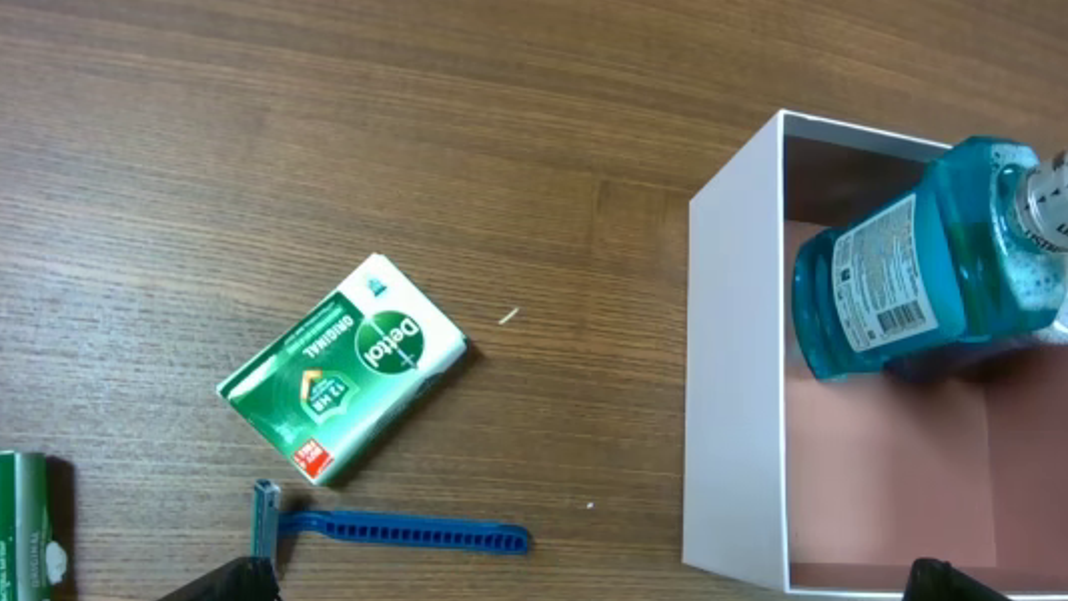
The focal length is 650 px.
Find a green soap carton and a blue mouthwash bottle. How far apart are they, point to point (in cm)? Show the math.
Green soap carton: pixel (331, 381), depth ≈ 26.4 cm
Blue mouthwash bottle: pixel (922, 279), depth ≈ 25.9 cm
Offset across the image ≈ 24.1 cm
Depth offset = 26.4 - 25.9 = 0.5 cm
Distance = √(offset across the image² + depth offset²) = √(24.1² + 0.5²) = 24.1 cm
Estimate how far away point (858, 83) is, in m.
0.399
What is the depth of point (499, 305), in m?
0.315
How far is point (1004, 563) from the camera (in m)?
0.353
